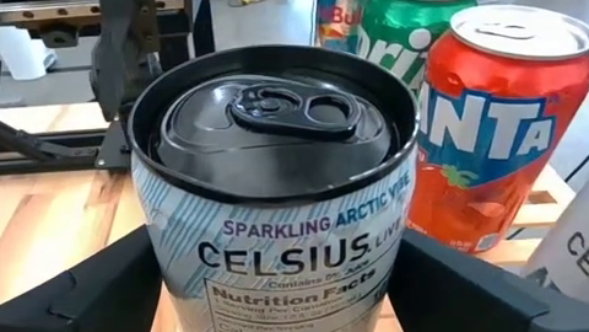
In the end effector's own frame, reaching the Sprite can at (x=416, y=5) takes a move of 3 inches to the right, 2 inches up and 5 inches forward.
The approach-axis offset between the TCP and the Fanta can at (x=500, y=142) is 3 inches.
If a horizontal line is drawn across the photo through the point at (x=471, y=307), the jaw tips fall above it.
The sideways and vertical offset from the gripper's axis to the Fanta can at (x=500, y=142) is 4 inches to the right and 0 inches up.
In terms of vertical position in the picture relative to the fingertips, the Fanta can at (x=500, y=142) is further up.
